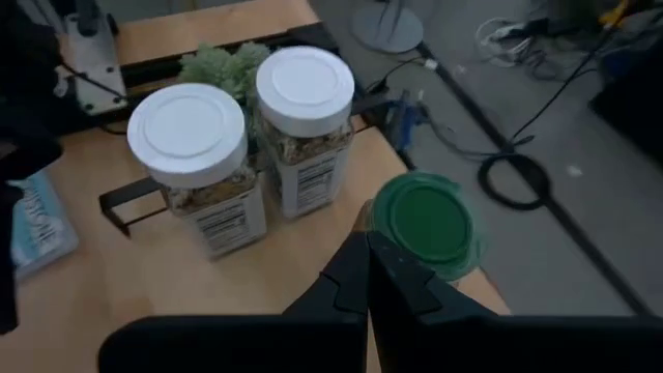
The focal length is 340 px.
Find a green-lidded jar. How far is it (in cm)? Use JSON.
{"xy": [427, 225], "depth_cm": 12.4}
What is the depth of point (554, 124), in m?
1.607
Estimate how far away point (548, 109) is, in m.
1.652
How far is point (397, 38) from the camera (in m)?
1.790
